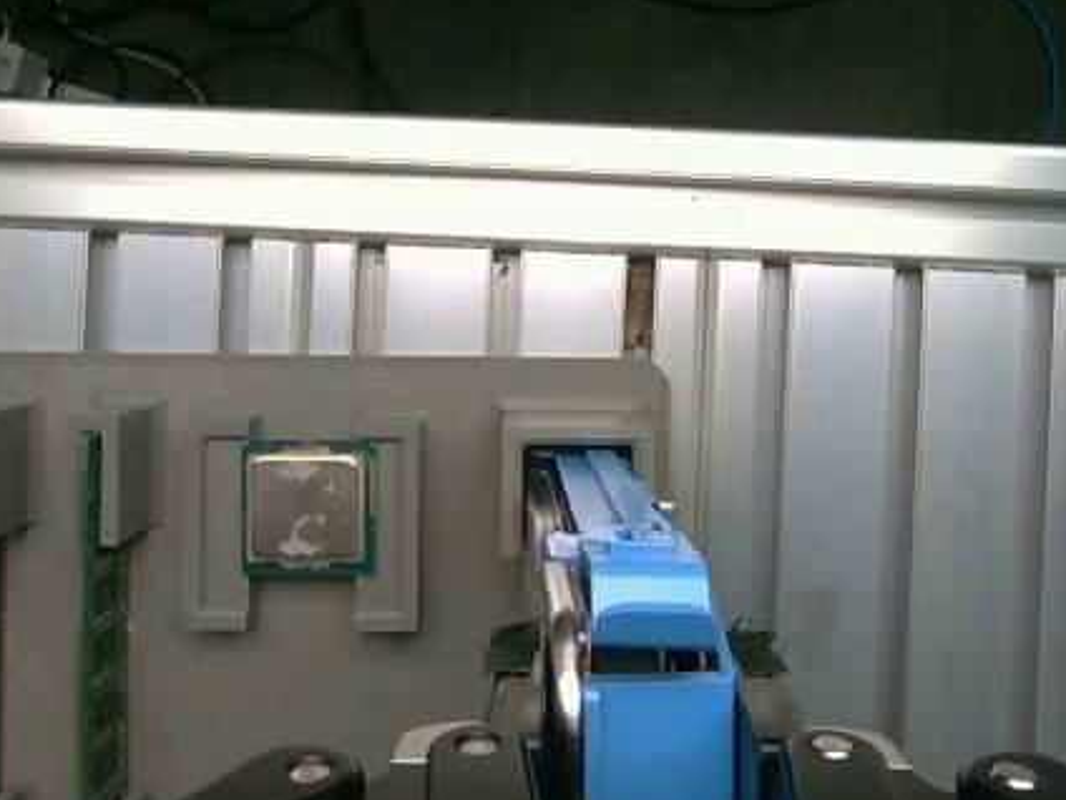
If you measured straight from the ribbed metal counter near <1004, 423> to the square processor chip near <305, 509> with a ruler, what would you get, in centimeters? Just the number. 20.3
ok so the disk near <602, 491> and the ribbed metal counter near <1004, 423>, which one is further away from the camera in this shot ribbed metal counter
Find the distance between the green memory stick near <106, 632> and the camera. Measure in centimeters. Just the number. 26.7
5.3 cm: is the square processor chip near <305, 509> wider than that? Yes or no? No
